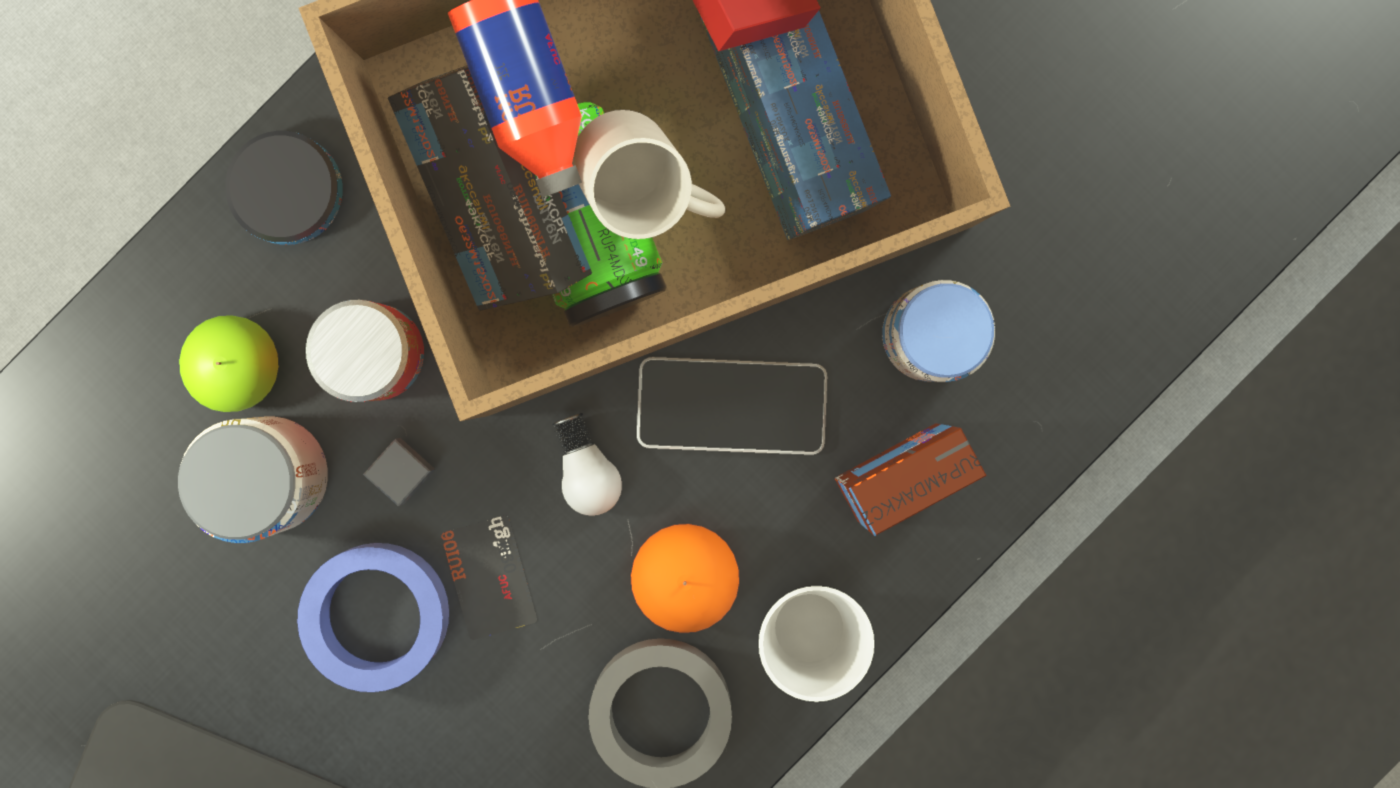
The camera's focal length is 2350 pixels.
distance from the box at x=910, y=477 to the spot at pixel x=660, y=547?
About 0.22 metres

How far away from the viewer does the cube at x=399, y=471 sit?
About 1.77 metres

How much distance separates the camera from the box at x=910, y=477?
About 1.64 metres

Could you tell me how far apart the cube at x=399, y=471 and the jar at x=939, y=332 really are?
About 0.42 metres

